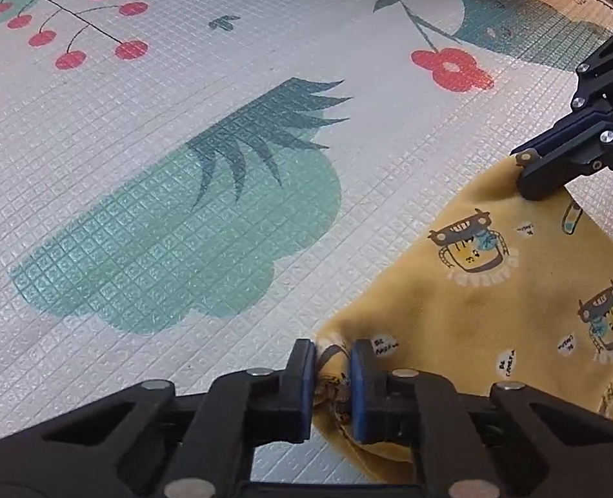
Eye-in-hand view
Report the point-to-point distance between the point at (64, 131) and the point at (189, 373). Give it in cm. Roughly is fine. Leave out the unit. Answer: 17
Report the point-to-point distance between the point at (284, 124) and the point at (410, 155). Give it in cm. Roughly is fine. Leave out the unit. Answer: 7
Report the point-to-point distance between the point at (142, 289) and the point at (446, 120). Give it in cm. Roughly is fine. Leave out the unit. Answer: 20
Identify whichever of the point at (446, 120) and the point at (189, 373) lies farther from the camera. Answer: point at (446, 120)
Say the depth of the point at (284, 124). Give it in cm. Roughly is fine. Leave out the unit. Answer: 27
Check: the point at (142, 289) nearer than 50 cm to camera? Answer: Yes.
